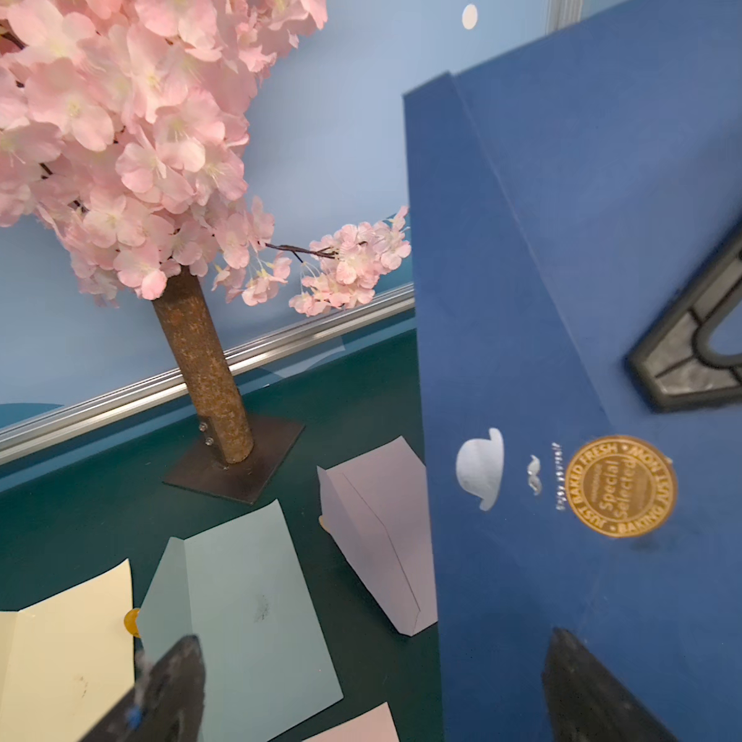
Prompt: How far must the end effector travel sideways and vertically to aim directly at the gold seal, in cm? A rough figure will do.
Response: right by 6 cm; up by 3 cm

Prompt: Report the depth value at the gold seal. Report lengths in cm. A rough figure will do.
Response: 10 cm

